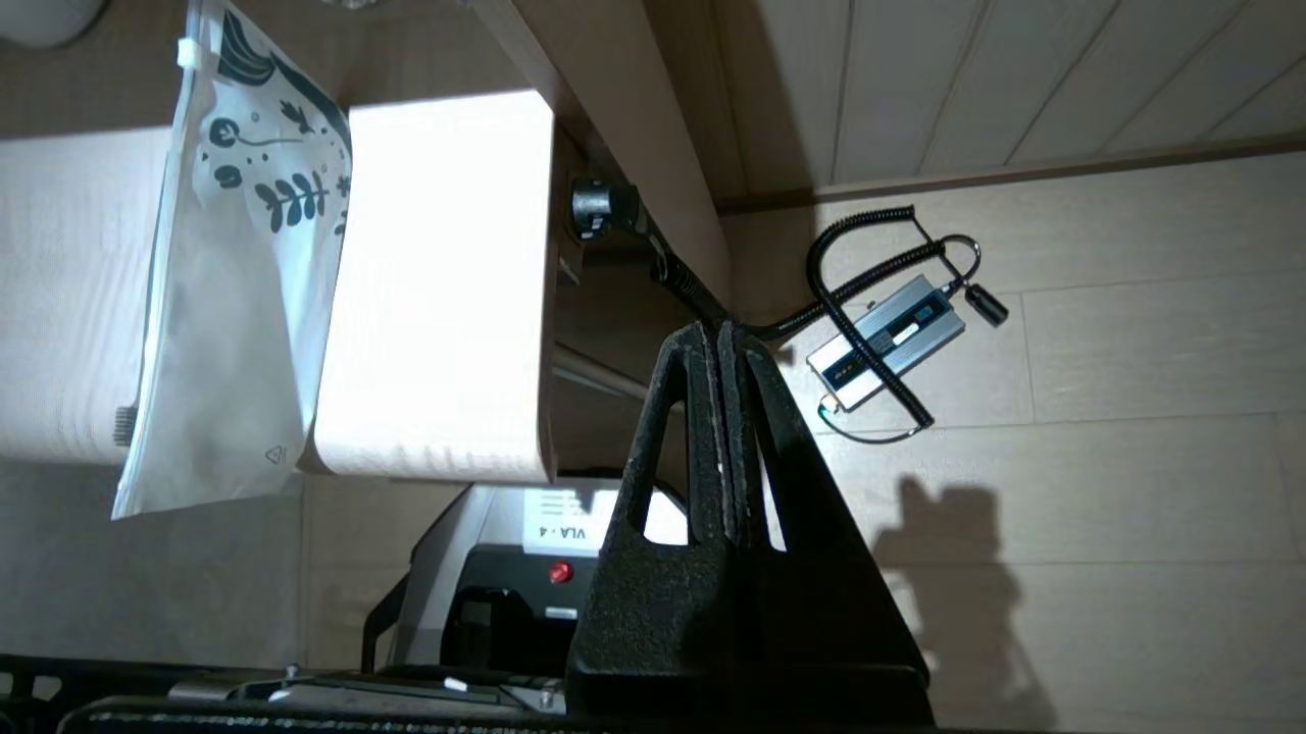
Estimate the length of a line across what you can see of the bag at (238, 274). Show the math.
Real span ≈ 22.1 cm
Endpoints: (202, 501), (276, 46)
Apparent span = √((276 − 202)² + (501 − 46)²) = 461 px
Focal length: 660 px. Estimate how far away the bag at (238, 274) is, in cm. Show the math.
Depth = focal length × real span / apparent span = 660 × 22.1 / 461 = 31.6 cm
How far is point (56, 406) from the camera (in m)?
0.393
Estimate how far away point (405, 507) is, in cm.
115.4
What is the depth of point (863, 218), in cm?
103.6
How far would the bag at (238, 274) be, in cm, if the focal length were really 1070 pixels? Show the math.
Depth = focal length × real span / apparent span = 1070 × 22.1 / 461 = 51.3 cm
